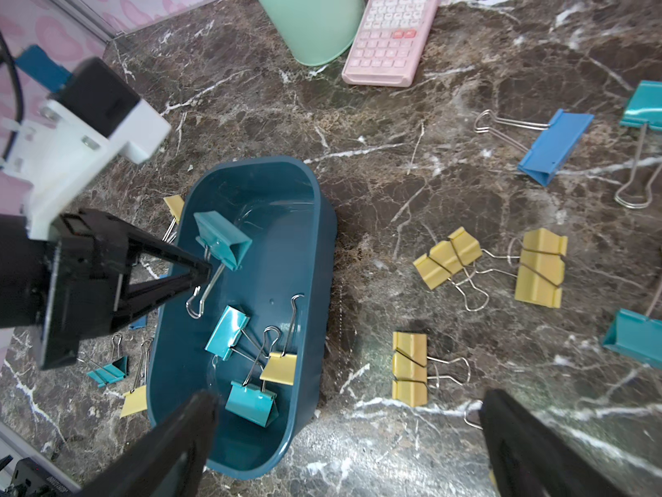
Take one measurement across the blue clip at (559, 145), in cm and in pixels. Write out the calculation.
Physical span: about 2.8 cm
Edge pixels: (541, 132), (570, 153)
Span in pixels = sqrt((570 - 541)^2 + (153 - 132)^2) = 36 px
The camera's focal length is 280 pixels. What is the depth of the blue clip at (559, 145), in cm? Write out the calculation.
Distance from the camera = focal length * physical span / span in pixels = 280 * 2.8 / 36 = 21.8 cm
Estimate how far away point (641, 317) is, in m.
0.179
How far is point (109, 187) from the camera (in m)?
0.480
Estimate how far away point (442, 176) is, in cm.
26.0
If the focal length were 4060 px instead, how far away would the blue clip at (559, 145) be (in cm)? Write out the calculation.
Distance from the camera = focal length * physical span / span in pixels = 4060 * 2.8 / 36 = 315.8 cm
